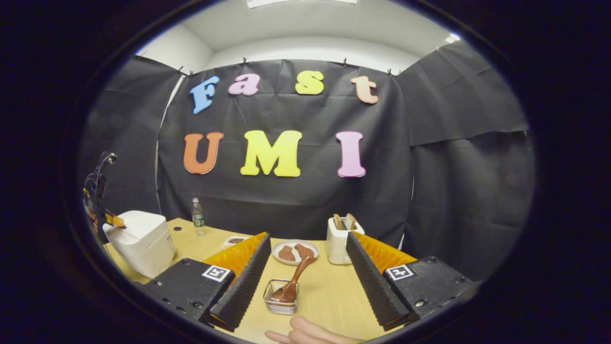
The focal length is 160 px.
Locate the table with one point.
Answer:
(329,296)

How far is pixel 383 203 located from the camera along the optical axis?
0.86 m

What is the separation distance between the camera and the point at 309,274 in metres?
0.44

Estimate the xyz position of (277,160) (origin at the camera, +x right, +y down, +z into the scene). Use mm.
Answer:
(-177, -90, 897)

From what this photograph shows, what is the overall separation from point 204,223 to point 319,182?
709 mm

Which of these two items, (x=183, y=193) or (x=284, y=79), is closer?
(x=183, y=193)

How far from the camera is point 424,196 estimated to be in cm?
73.3

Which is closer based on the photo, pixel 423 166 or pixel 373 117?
pixel 423 166

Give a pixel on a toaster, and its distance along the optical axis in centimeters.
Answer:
(338,241), 48.5 centimeters

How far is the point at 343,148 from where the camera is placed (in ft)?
2.90

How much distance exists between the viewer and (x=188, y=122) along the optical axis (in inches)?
32.41

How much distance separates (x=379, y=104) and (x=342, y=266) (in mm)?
1145

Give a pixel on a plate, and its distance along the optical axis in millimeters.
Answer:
(295, 252), 592 millimeters

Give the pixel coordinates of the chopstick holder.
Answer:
(281, 297)

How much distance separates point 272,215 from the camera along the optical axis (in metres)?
0.87

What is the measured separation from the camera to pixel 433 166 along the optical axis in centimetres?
68.1

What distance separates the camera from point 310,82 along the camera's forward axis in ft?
3.04

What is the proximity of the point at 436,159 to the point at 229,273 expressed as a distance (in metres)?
1.02

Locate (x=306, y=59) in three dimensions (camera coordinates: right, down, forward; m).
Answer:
(-0.004, -1.102, 0.940)

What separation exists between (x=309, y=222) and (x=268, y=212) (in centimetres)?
25.5

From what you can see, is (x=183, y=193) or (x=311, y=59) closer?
(x=183, y=193)
